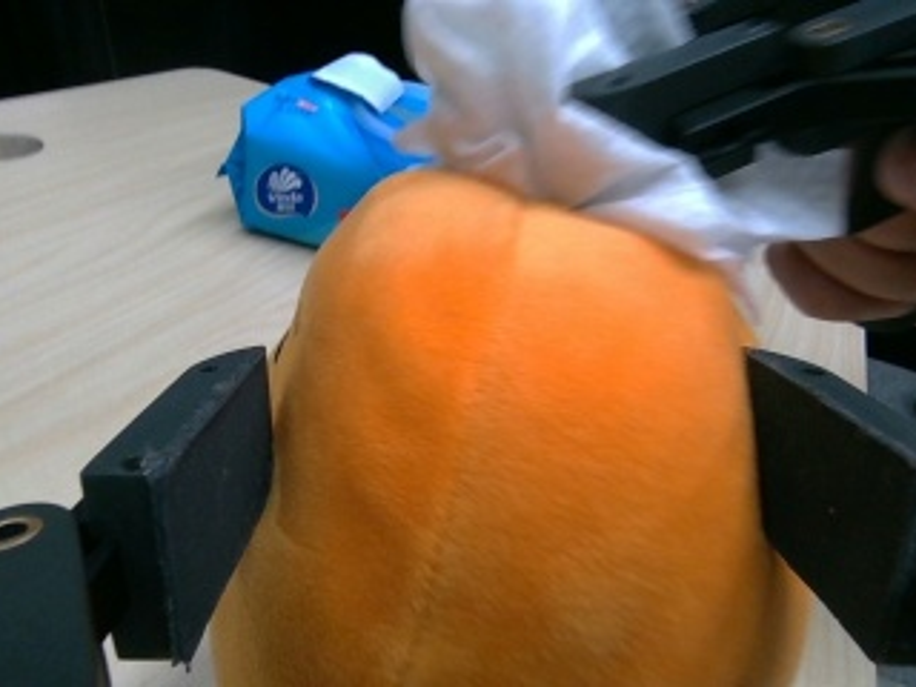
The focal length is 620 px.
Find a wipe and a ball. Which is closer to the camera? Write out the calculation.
Wipe: pixel (553, 101), depth ≈ 9.6 cm
Ball: pixel (510, 430), depth ≈ 7.4 cm
Comparison: 7.4 < 9.6
Closer: ball
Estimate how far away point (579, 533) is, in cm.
7.3
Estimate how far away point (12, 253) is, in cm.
30.3
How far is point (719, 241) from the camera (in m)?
0.105
